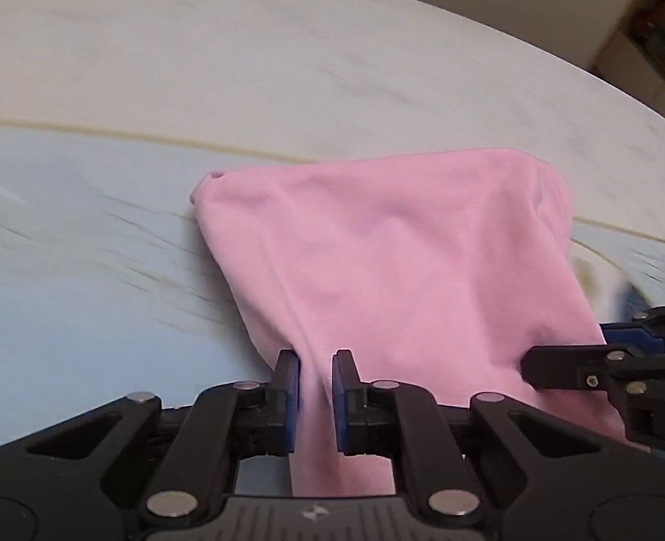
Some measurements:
Point (x=590, y=466) has a depth from the camera of 6.5 centimeters.
Point (x=67, y=76) has a depth from the camera of 24.1 centimeters.
Point (x=555, y=315) has a depth from the camera of 19.9 centimeters.
Point (x=459, y=357) has a depth from the camera of 19.5 centimeters.
Point (x=213, y=115) has a depth from the camera of 25.5 centimeters.
Point (x=93, y=45) has a depth from the camera of 26.3 centimeters.
Looking through the camera, point (x=346, y=367) is about 12.9 centimeters away.
